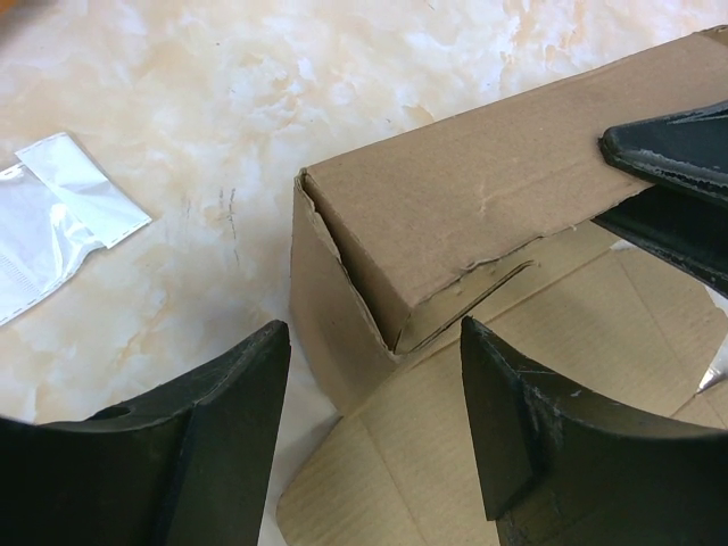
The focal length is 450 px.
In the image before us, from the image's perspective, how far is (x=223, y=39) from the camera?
0.712 feet

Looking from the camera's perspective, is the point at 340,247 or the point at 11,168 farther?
the point at 11,168

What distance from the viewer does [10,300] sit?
15.9cm

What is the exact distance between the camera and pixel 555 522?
7.2 cm

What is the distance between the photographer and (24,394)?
0.158m

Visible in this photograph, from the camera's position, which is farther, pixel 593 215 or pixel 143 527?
pixel 593 215

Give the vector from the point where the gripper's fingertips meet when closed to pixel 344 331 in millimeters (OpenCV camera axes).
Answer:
(-8, -2, -21)

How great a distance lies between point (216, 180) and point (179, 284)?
0.164 ft

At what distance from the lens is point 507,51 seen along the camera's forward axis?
0.268m

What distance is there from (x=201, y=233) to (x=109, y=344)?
0.184 feet

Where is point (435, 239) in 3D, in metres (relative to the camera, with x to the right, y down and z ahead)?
(0.015, -0.008, 0.103)

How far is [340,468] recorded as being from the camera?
17.9 centimetres

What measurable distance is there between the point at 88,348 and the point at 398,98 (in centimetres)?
18.6

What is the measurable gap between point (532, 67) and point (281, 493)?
0.270 m

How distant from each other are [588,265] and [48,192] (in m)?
0.255

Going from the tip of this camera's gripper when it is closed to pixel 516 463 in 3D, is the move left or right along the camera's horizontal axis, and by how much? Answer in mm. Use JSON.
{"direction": "right", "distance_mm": 28}

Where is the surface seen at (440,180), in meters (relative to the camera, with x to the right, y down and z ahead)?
(0.018, -0.024, 0.114)

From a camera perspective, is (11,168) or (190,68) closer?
(11,168)

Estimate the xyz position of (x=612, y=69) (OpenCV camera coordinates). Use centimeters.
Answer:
(8.2, -6.9, 14.8)

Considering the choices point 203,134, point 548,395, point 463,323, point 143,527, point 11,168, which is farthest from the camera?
point 203,134

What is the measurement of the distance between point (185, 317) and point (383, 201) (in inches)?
4.36

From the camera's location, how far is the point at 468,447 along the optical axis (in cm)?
19.5

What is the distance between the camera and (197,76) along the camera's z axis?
208mm

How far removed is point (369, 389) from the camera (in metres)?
0.134

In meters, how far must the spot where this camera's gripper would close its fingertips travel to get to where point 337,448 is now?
0.063

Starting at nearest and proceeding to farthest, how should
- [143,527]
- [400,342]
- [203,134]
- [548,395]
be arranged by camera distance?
[143,527]
[548,395]
[400,342]
[203,134]

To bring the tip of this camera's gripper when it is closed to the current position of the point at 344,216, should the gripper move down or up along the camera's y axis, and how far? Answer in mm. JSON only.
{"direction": "up", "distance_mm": 33}
